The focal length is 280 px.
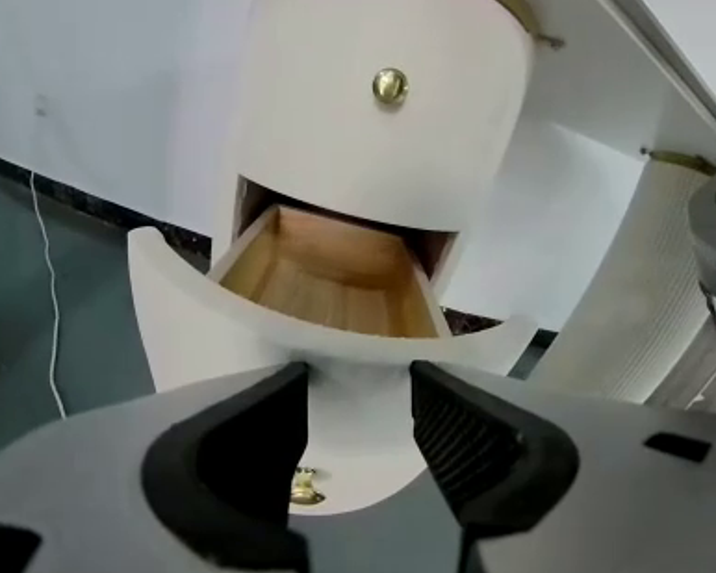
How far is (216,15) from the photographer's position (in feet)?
1.695

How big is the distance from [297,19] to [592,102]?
54.6cm

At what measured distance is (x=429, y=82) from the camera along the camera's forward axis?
0.590 feet

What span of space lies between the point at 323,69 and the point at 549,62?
36.2 centimetres

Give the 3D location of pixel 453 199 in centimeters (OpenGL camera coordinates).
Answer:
(9.4, 8.3, -25.4)

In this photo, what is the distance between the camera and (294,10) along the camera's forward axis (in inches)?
6.36

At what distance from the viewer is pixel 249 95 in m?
0.220

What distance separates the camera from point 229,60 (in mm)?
591

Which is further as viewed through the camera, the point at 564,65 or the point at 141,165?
the point at 141,165

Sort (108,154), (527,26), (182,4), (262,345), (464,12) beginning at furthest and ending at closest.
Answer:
1. (108,154)
2. (182,4)
3. (527,26)
4. (464,12)
5. (262,345)

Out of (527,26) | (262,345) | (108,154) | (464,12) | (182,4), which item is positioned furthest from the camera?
(108,154)

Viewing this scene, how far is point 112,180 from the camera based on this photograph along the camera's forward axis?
80.0cm

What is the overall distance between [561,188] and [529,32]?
0.725 meters

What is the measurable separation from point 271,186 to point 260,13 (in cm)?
17.9

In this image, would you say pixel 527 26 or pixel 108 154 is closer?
pixel 527 26

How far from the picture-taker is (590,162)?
67.6 centimetres

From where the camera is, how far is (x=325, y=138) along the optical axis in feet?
0.681

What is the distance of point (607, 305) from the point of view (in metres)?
0.558

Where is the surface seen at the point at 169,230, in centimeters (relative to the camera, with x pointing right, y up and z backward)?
(-66.5, 17.2, -86.8)

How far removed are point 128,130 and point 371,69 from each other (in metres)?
1.022

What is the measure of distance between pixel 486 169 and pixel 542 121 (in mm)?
649

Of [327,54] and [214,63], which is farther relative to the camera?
[214,63]

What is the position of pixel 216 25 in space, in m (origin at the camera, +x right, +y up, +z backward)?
(-0.423, 0.727, -0.532)
